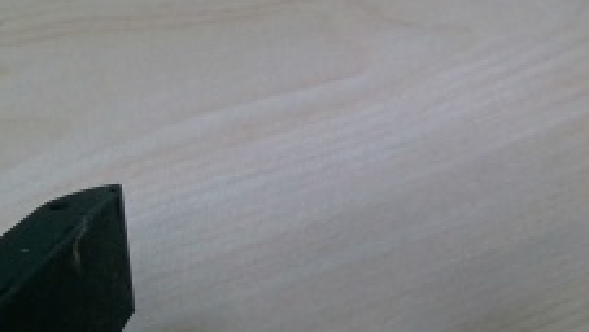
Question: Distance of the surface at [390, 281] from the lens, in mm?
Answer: ~116 mm

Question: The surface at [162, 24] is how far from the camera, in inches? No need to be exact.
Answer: ~6 in

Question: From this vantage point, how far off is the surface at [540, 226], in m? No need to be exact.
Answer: ~0.12 m

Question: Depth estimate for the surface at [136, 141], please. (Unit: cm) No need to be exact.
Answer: ~13 cm

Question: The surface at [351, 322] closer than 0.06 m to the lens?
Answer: No

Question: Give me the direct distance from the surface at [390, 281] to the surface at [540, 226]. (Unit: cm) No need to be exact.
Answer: ~4 cm

